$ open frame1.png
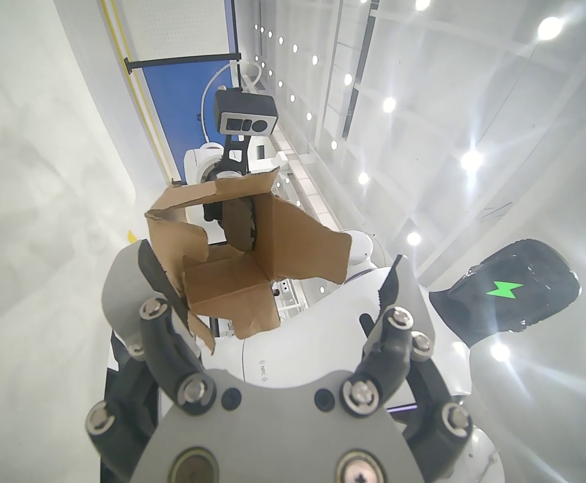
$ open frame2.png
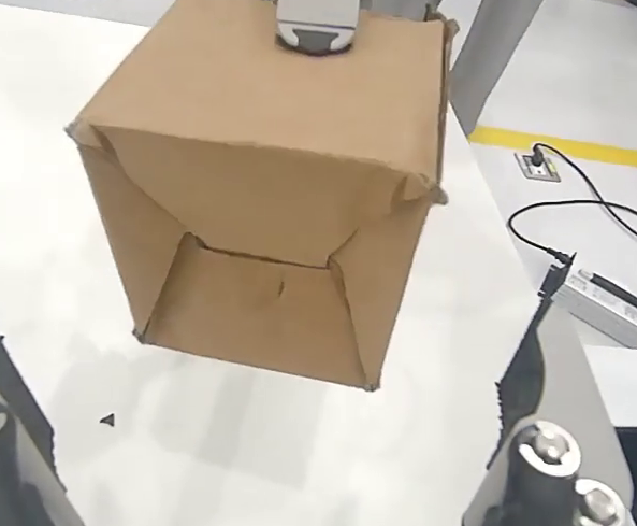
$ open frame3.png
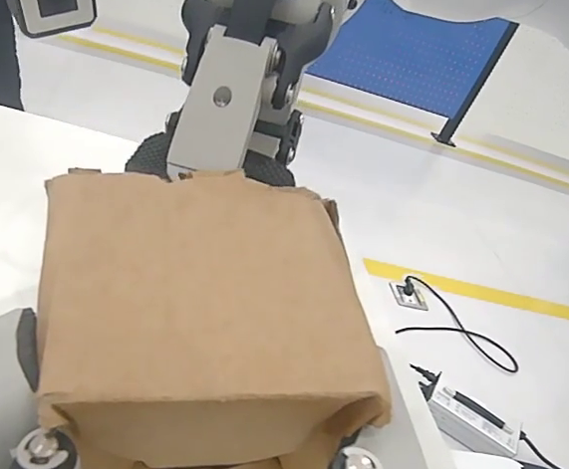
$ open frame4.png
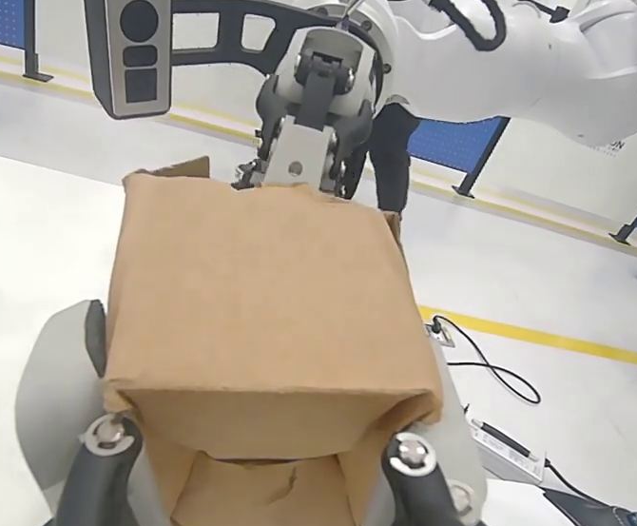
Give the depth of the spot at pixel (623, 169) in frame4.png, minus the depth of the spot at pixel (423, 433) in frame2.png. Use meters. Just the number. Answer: 3.29
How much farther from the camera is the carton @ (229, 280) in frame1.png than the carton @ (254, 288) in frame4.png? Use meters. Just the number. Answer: 0.07
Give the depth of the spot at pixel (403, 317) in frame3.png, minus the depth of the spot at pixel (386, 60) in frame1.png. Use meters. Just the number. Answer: -1.90
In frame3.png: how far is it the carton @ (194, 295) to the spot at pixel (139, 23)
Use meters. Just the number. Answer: 3.12
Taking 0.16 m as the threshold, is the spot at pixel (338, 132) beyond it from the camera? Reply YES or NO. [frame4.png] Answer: YES
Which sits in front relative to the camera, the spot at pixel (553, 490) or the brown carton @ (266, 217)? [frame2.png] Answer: spot at pixel (553, 490)
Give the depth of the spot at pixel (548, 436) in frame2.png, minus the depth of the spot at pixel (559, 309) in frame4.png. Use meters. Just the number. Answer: -2.28
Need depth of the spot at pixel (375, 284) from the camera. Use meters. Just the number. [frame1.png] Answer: 0.46
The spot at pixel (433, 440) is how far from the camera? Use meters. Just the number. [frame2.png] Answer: 0.31
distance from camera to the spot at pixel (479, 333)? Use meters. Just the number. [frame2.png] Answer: 0.38
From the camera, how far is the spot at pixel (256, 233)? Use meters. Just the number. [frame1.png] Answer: 0.20
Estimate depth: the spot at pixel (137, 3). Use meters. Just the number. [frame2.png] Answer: 1.85
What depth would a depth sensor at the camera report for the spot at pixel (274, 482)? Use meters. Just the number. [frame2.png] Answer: 0.27
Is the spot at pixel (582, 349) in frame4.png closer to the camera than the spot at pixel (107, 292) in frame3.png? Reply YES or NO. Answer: NO
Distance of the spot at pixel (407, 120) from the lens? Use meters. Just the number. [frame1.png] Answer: 3.57
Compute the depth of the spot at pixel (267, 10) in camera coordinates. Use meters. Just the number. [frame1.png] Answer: 5.35
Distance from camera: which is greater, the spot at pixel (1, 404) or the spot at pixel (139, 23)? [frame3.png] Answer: spot at pixel (139, 23)
